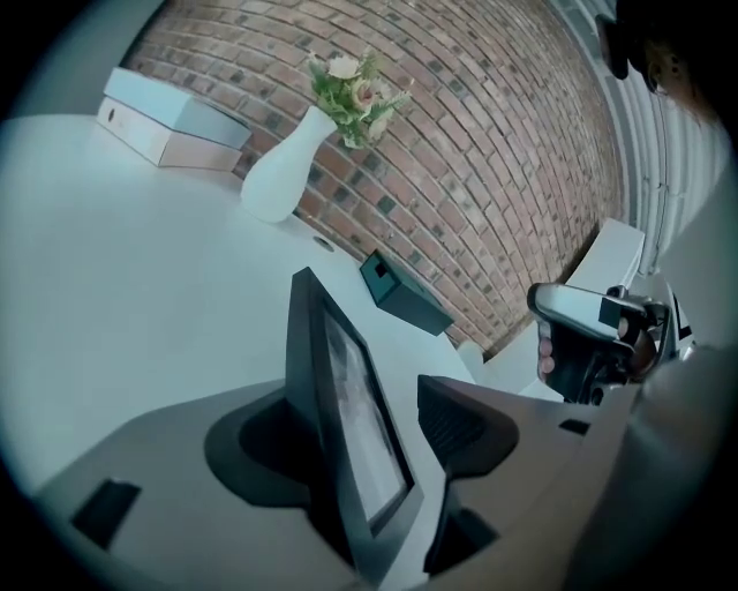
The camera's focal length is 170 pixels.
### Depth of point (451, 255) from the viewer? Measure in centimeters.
57.0 centimeters

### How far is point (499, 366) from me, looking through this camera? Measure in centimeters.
83.9 centimeters

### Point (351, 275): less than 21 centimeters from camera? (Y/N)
N

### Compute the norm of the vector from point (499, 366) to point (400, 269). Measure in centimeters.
93.7 centimeters

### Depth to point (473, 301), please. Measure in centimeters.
70.0 centimeters

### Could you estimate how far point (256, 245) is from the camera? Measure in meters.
0.217 meters

